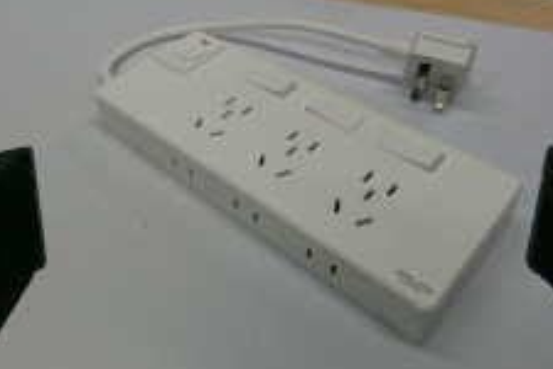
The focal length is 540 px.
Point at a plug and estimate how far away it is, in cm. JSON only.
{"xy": [441, 60], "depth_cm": 30.1}
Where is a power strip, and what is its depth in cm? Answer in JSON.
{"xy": [382, 207], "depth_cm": 23.0}
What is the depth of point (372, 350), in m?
0.209
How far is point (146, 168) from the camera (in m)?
0.292
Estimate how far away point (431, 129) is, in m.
0.302
